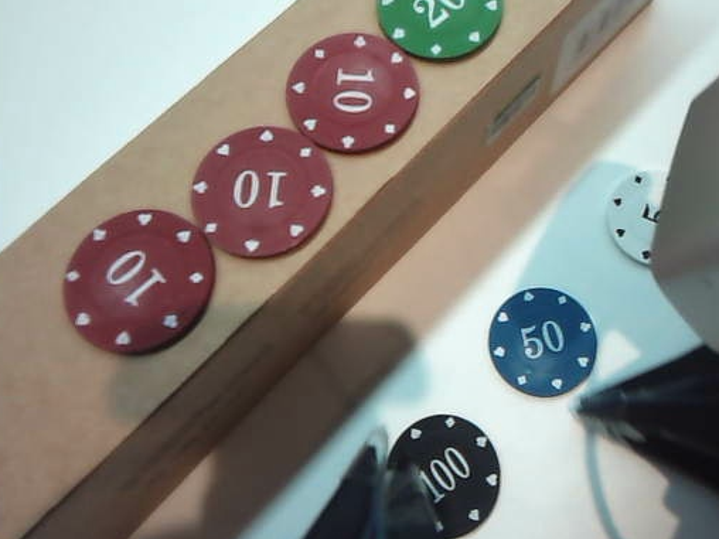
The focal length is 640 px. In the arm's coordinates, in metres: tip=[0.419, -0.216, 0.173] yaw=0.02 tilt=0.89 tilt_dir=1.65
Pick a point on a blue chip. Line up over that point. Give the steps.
Blue chip: at (541, 328)
Where the gripper would land: (445, 476)
Error right in the picture ~ 0.034 m
Error up in the picture ~ 0.049 m
Picture right, in the arm's axes = (cos(yaw), sin(yaw)) = (cos(0.02), sin(0.02)) = (1.000, 0.020)
Picture up, in the arm's axes = (-sin(yaw), cos(yaw)) = (-0.020, 1.000)
Move = error right * picture right + error up * picture up = 0.034 * (1.000, 0.020) + 0.049 * (-0.020, 1.000) = (0.033, 0.050) m
Target = tip + move = (0.419, -0.216) + (0.033, 0.050) = (0.452, -0.166) m
Length of the move = sqrt(0.033**2 + 0.050**2) = 0.060 m
Lined up before moving (within 0.02 m)? 0.060 >= 0.02, so no
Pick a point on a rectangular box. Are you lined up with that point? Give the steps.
Rectangular box: at (91, 430)
Where the gripper would land: (445, 476)
Error right in the picture ~ -0.083 m
Error up in the picture ~ 0.009 m
Picture right, in the arm's axes = (cos(yaw), sin(yaw)) = (cos(0.02), sin(0.02)) = (1.000, 0.020)
Picture up, in the arm's axes = (-sin(yaw), cos(yaw)) = (-0.020, 1.000)
Move = error right * picture right + error up * picture up = -0.083 * (1.000, 0.020) + 0.009 * (-0.020, 1.000) = (-0.083, 0.007) m
Target = tip + move = (0.419, -0.216) + (-0.083, 0.007) = (0.336, -0.209) m
Length of the move = sqrt((-0.083)**2 + 0.007**2) = 0.083 m
Lined up (within 0.02 m)? 0.083 >= 0.02, so no
